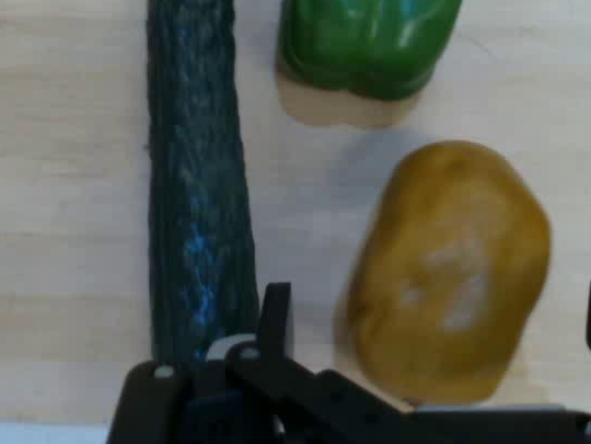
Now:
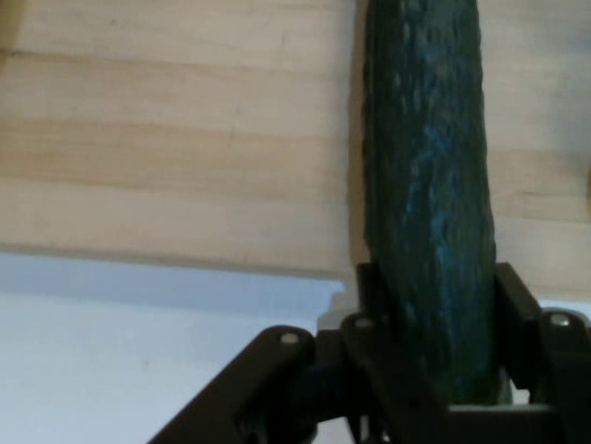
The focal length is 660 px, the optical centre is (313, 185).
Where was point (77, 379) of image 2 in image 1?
out of view
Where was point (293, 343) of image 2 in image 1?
on the gripper
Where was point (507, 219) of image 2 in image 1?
hidden
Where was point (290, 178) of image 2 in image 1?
[65, 336]
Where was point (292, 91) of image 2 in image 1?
[69, 254]
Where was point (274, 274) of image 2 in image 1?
[49, 430]
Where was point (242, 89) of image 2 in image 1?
[22, 254]
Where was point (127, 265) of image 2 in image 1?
out of view
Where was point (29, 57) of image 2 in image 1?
out of view
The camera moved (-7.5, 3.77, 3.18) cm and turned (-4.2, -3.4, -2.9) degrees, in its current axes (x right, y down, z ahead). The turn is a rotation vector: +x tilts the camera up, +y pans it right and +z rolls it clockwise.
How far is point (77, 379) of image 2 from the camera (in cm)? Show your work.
In image 1: out of view, so can't triangulate
Depth by eye ≈ 23.6 cm
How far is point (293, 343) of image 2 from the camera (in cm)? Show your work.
In image 1: it moves with the camera, so can't triangulate
Depth by eye ≈ 13.3 cm
